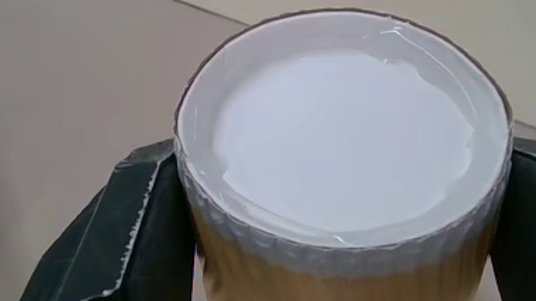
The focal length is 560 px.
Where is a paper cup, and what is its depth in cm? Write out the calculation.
Location: (343, 135)
Edges: (190, 201), (500, 201)
Size in the image = 500 − 190 = 310 px
Physical size ≈ 4.4 cm
Depth = focal length × physical size / size in the image = 560 × 4.4 / 310 = 7.9 cm
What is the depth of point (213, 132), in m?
0.084
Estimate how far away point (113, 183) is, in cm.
7.8
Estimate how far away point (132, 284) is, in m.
0.061
